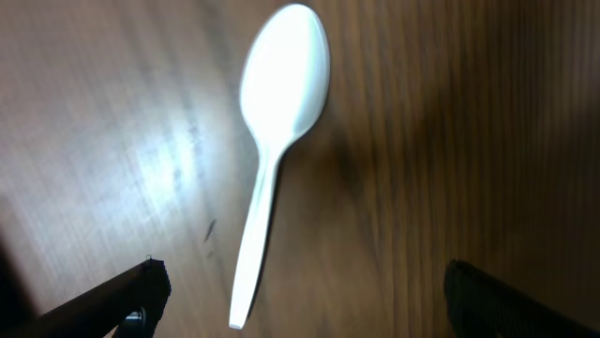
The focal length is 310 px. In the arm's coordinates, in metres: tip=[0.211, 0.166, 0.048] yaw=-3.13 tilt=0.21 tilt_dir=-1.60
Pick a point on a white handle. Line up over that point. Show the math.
White handle: pixel (259, 211)
Where the gripper would land: (299, 206)
Offset right in the image: about -0.021 m
Offset up in the image: about -0.003 m
Image right, in the arm's axes = (cos(yaw), sin(yaw)) = (cos(-3.13), sin(-3.13)) = (-1.000, -0.012)
Image up, in the arm's axes = (-sin(yaw), cos(yaw)) = (0.012, -1.000)
Move = offset right * image right + offset up * image up = -0.021 * (-1.000, -0.012) + (-0.003) * (0.012, -1.000) = (0.021, 0.003) m
Target = tip + move = (0.211, 0.166) + (0.021, 0.003) = (0.232, 0.169) m
Length of the move = sqrt(0.021^2 + 0.003^2) = 0.021 m
Lined up to begin with (within 0.02 m)? 0.021 >= 0.02, so no
